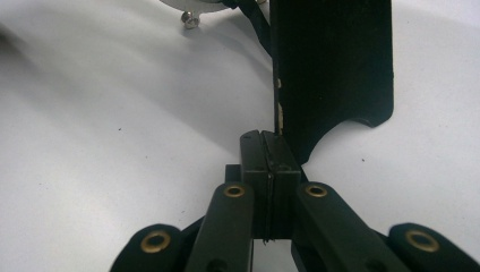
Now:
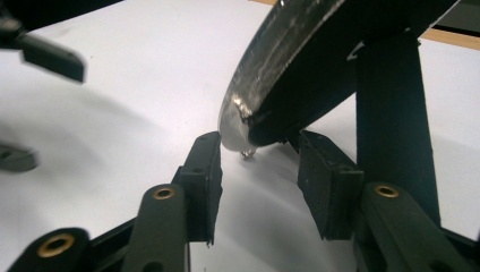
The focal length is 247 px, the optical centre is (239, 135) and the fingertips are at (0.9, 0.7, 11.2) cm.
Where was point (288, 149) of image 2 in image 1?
[240, 20]
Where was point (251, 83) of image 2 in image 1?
out of view
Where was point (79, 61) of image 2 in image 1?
out of view
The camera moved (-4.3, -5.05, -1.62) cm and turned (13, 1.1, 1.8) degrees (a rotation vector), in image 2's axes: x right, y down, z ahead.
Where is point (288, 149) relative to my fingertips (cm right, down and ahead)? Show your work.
In image 1: (240, 20)
Lens distortion: small
Corrected for the turn = (240, 20) rotated by (-13, -1.1, -1.8) degrees = (233, 83)
Disparity in y = 83 - 149 = -66 px
Pixels from centre = 83 - 135 = -52 px
Depth = (focal length × move down - pixels from centre × move ahead) / disparity = (247 × (-5.05) - (-52) × (-1.62)) / (-66) = (-1247.35 - 84.24) / (-66) = -1331.59 / (-66) = 20.2 cm
Right of the camera = (x - centre x) × depth / focal length = (288 - 239) × 20.2 / 247 = 4.0 cm
Down from the camera = (y - centre y) × depth / focal length = (149 - 135) × 20.2 / 247 = 1.1 cm
Offset = (right, down, depth) - fingertips = (4.0, 1.1, 20.2) - (0.9, 0.7, 11.2) = (3.1, 0.4, 9.0) cm
Between the fingers? no
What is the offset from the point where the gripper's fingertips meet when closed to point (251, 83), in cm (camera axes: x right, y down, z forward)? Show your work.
In image 1: out of view, so can't triangulate
Depth ≈ 9.7 cm
Right of the camera = (x - centre x) × depth / focal length = (251 - 239) × 9.7 / 247 = 0.5 cm
Down from the camera = (y - centre y) × depth / focal length = (83 - 135) × 9.7 / 247 = -2.0 cm
Offset = (right, down, depth) - fingertips = (0.5, -2.0, 9.7) - (0.9, 0.7, 11.2) = (-0.4, -2.7, -1.5) cm
Between the fingers? no
